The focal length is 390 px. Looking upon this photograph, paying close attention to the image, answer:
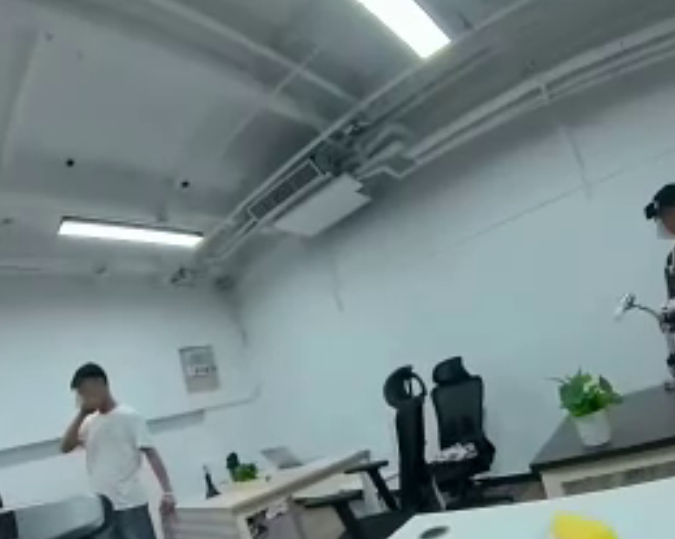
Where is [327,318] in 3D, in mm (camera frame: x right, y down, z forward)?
(-124, 540, 4407)

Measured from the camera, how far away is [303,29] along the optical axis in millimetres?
2852

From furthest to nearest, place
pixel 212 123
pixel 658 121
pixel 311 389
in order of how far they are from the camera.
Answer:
pixel 311 389, pixel 212 123, pixel 658 121

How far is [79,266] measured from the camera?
426.1cm

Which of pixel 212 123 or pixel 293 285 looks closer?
pixel 212 123

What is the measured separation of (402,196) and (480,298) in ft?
4.251

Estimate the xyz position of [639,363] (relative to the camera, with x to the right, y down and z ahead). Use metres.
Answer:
(2.144, 0.594, 2.218)

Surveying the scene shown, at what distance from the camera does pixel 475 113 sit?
2.738 meters

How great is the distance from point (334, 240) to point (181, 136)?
1.834 m

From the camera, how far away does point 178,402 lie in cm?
453.6

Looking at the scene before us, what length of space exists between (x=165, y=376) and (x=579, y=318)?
4448mm

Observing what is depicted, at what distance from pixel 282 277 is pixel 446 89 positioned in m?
2.849

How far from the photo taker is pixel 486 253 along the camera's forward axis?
3181 mm

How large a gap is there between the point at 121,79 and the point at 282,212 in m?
1.764

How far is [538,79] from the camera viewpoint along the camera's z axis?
242.3cm

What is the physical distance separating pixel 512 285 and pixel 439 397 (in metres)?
1.099

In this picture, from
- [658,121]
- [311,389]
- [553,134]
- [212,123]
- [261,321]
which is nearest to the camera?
[658,121]

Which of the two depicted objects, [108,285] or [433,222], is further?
[108,285]

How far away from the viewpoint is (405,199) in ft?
12.545

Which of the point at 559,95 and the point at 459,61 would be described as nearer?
the point at 559,95

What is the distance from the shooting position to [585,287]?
2.576 meters

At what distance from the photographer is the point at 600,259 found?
2.514 m

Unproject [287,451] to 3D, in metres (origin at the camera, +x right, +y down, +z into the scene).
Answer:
(-0.380, 1.216, 2.529)
